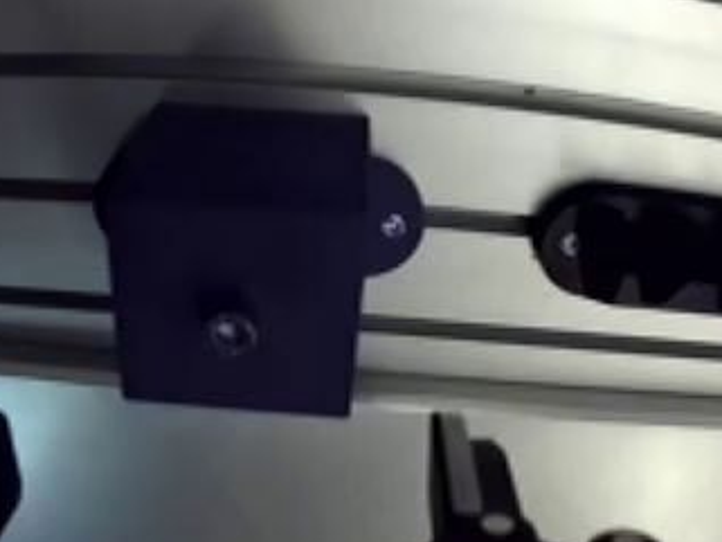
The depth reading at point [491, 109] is 11.4 inches.
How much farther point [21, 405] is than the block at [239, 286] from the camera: 4.0 inches.
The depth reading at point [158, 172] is 9.7 inches.
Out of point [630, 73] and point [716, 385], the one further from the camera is point [716, 385].
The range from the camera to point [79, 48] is 10.9 inches.
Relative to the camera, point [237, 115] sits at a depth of 11.2 inches.
